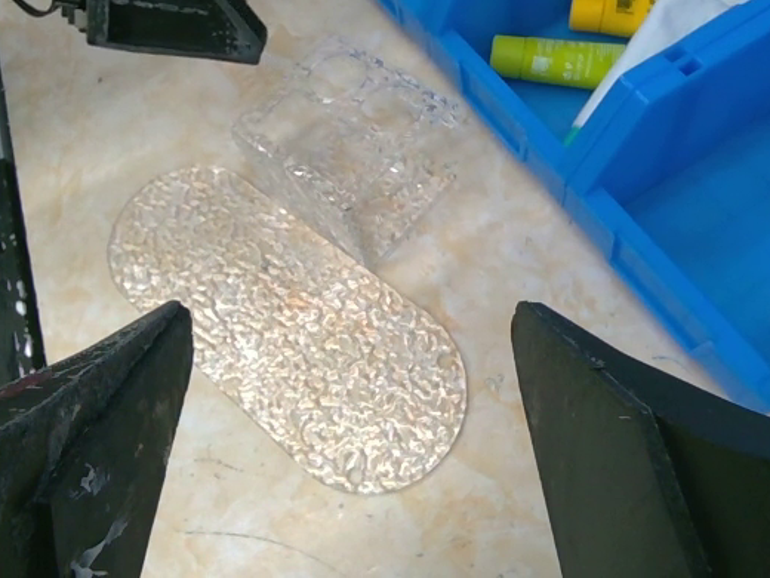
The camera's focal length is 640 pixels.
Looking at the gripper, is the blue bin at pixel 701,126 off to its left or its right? right
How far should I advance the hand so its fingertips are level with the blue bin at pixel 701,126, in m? 0.202
